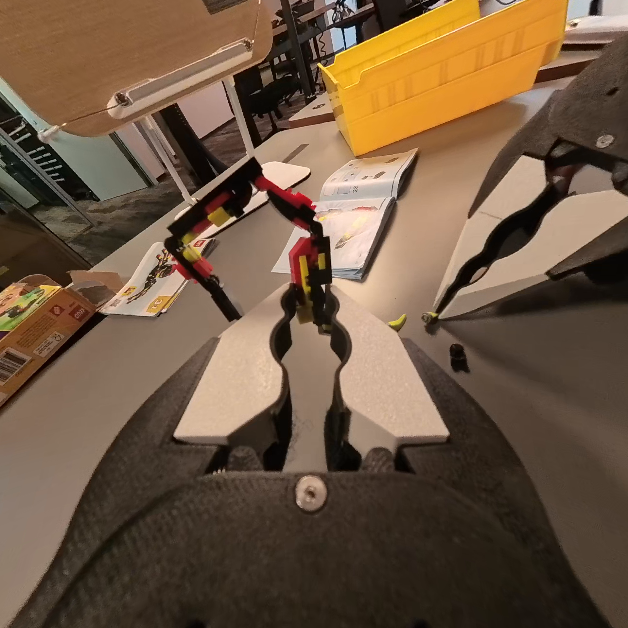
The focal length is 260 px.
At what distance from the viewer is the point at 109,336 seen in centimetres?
29.6

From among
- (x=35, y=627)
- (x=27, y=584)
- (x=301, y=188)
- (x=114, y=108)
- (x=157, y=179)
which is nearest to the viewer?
(x=35, y=627)

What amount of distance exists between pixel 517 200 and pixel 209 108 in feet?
17.881

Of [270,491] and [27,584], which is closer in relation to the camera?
[270,491]

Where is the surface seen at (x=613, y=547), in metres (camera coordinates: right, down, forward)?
(0.116, 0.090, 0.102)

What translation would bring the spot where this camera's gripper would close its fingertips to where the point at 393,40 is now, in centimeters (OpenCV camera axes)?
(14.1, -47.2, 31.7)

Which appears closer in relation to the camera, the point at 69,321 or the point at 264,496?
the point at 264,496

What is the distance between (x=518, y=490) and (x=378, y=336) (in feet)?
0.178

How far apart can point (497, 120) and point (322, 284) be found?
1.405 feet

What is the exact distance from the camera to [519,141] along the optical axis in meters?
0.152

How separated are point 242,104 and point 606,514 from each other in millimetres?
2844

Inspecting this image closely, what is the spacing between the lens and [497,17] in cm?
31.8

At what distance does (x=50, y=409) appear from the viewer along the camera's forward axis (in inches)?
9.65

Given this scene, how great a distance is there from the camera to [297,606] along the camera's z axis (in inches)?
1.50

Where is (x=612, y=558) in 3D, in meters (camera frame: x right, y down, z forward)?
(0.114, 0.093, 0.100)

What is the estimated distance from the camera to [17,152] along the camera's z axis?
8.275 feet

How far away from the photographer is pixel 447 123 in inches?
16.17

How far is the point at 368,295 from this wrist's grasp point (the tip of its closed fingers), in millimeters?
86

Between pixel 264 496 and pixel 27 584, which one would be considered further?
pixel 27 584

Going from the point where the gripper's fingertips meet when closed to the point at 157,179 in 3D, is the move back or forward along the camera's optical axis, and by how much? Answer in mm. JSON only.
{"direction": "forward", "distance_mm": 3523}

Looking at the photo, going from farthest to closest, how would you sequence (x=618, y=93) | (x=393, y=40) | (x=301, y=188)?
(x=393, y=40)
(x=301, y=188)
(x=618, y=93)

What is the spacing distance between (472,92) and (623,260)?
38.3 cm

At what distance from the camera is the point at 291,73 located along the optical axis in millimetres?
2926

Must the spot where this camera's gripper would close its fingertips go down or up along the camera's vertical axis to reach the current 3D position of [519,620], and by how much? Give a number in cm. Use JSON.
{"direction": "down", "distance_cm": 5.8}

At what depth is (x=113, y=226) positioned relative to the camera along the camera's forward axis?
9.451 ft

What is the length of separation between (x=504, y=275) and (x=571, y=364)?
0.200 ft

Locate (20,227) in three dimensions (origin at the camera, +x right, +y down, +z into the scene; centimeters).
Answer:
(-211.8, -62.7, 190.1)
